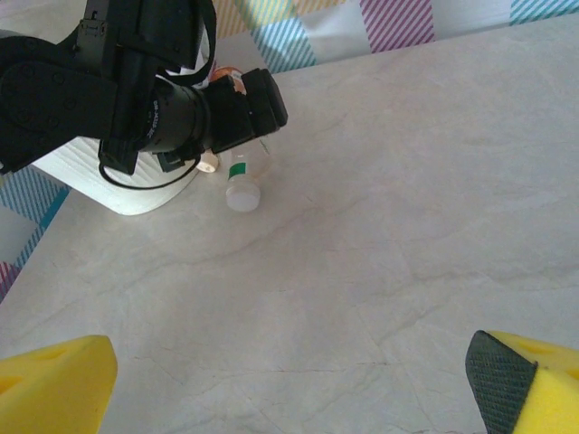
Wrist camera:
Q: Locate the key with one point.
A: I don't see the key anywhere in the frame.
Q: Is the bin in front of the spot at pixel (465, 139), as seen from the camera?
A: no
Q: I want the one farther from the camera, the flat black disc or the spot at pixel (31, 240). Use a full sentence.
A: I'd need a view that shows the flat black disc, and this one doesn't.
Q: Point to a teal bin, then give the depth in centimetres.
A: There isn't a teal bin in this view.
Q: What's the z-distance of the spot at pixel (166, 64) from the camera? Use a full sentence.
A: The camera's distance to the spot at pixel (166, 64) comes out to 23.5 centimetres.
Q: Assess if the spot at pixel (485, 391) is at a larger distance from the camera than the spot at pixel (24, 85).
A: no
